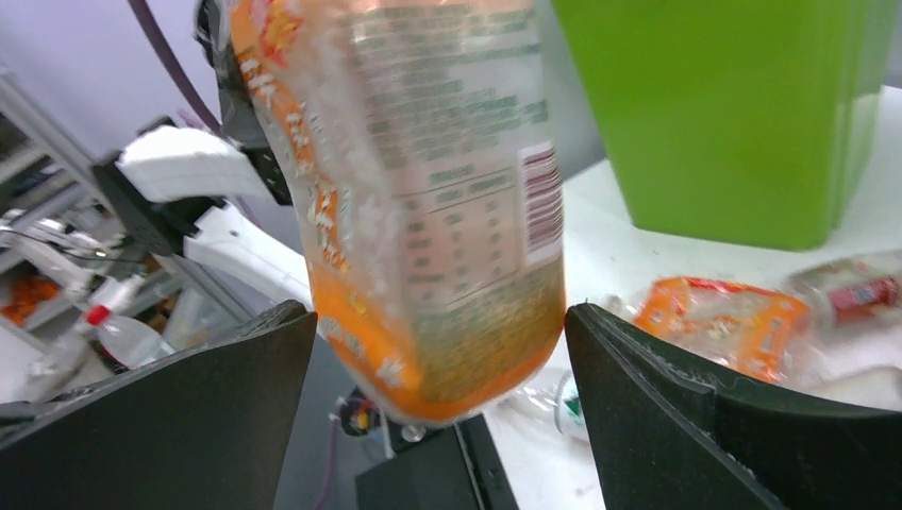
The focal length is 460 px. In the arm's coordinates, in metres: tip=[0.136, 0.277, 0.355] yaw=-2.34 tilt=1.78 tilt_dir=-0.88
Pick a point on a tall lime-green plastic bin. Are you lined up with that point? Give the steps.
Tall lime-green plastic bin: at (731, 84)
Spot straight below the gripper: (438, 310)
Gap right in the image ~ 0.229 m
Gap up in the image ~ 0.319 m
Image right, in the arm's axes = (cos(yaw), sin(yaw)) = (cos(-2.34), sin(-2.34)) = (-0.696, -0.718)
Image up, in the arm's axes = (-sin(yaw), cos(yaw)) = (0.718, -0.696)
Move = gap right * image right + gap up * image up = 0.229 * (-0.696, -0.718) + 0.319 * (0.718, -0.696) = (0.070, -0.386) m
Goal = tip + move = (0.136, 0.277) + (0.070, -0.386) = (0.206, -0.109) m
Distance to move = sqrt(0.070**2 + (-0.386)**2) = 0.392 m
Lined up (within 0.02 m)? 0.392 >= 0.02, so no
